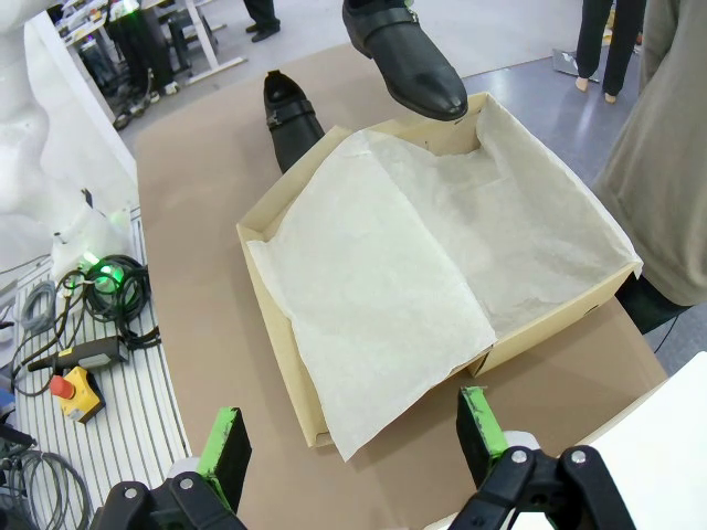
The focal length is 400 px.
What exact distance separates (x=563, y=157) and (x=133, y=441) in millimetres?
1834

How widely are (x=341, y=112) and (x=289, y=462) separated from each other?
0.603 metres

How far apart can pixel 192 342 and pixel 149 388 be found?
0.212 m

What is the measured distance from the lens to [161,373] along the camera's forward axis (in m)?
0.691

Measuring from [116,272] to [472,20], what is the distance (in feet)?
8.537

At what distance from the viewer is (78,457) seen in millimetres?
611

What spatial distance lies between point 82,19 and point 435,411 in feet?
11.318

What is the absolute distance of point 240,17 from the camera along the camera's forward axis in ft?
10.539

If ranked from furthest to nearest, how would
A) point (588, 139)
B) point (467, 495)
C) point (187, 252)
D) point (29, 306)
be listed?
point (588, 139) > point (29, 306) > point (187, 252) > point (467, 495)

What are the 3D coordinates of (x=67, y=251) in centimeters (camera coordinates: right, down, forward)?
(-63.1, -6.0, 75.9)

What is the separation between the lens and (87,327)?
765 millimetres

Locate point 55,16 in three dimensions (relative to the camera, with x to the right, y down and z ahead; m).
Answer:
(-2.168, -1.948, 1.936)

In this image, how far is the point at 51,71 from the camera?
1491 millimetres

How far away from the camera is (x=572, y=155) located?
5.052 ft

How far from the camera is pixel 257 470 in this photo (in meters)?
0.451

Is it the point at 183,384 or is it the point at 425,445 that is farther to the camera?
the point at 183,384

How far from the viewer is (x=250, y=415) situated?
48.9cm

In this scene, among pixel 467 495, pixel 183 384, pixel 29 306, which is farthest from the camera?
pixel 29 306

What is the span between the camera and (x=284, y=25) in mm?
2786

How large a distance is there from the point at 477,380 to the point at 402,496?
0.529ft

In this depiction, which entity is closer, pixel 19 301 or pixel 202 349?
pixel 202 349

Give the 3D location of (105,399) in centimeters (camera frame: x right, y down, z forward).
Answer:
(-47.8, 24.0, 67.4)

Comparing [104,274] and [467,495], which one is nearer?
[467,495]
